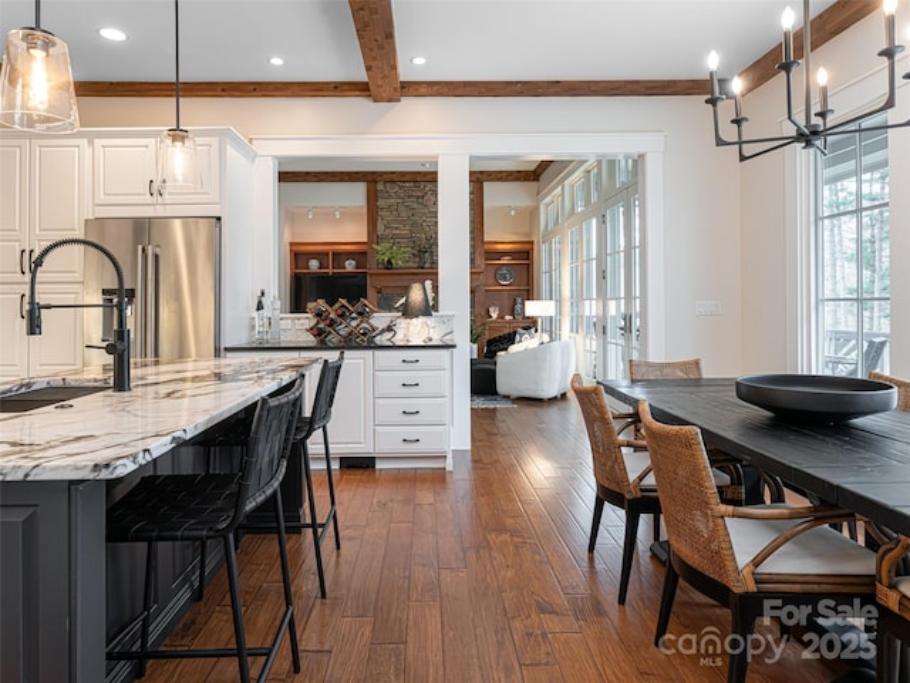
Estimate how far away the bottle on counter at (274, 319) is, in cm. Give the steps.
Edges: (275, 296), (274, 342)
Actual size ≈ 36.2 cm
Apparent size = √((275 − 274)² + (342 − 296)²) = 46 px
Focal length ≈ 610 px
Distance from the camera = focal length × actual size / apparent size = 610 × 36.2 / 46 = 480.0 cm
